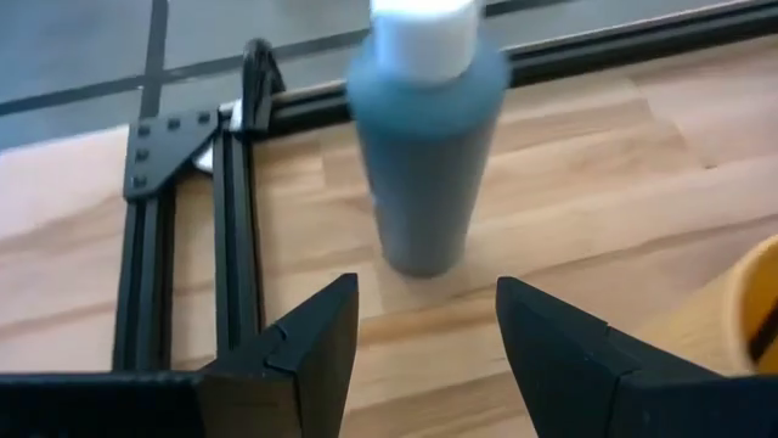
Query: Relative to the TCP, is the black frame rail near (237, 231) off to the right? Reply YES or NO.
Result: NO
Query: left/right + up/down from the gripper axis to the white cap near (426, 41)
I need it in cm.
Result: left 0.2 cm, then up 6.4 cm
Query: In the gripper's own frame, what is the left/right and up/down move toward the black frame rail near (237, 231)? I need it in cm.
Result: left 10.0 cm, then down 2.7 cm
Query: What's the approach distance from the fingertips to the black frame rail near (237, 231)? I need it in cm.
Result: about 11.5 cm
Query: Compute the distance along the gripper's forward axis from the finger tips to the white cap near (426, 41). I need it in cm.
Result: about 1.4 cm
